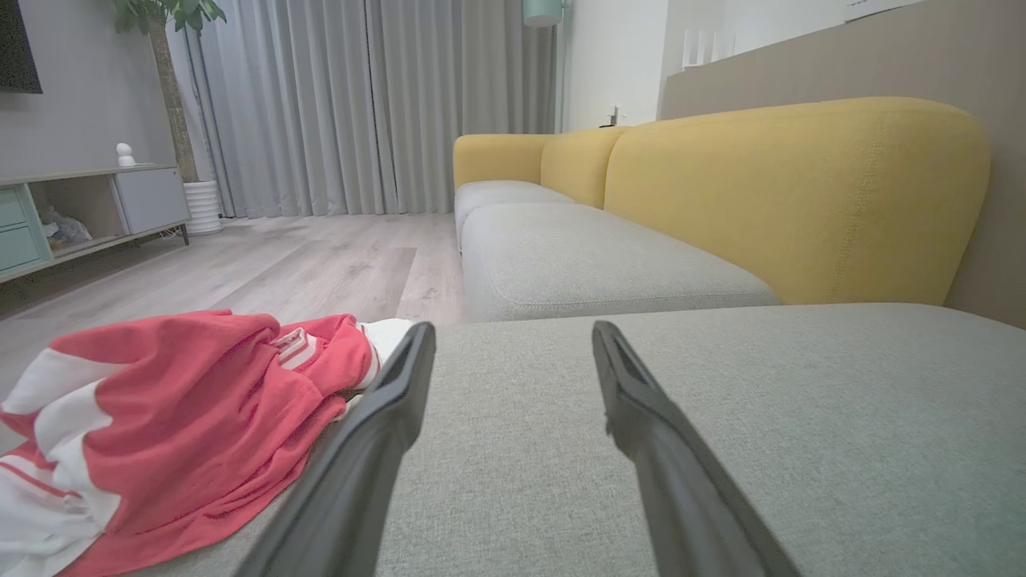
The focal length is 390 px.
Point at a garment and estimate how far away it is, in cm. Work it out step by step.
Pixel: (169, 409)
Endpoints: (205, 312), (205, 545)
Apparent span = 545 - 312 = 233 px
True span ≈ 13.4 cm
Distance = focal length * true span / apparent span = 390 * 13.4 / 233 = 22.4 cm
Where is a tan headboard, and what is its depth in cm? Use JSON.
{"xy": [935, 50], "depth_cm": 72.7}
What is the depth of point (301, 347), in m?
0.319
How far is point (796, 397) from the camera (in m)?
0.313
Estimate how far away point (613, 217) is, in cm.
135.0
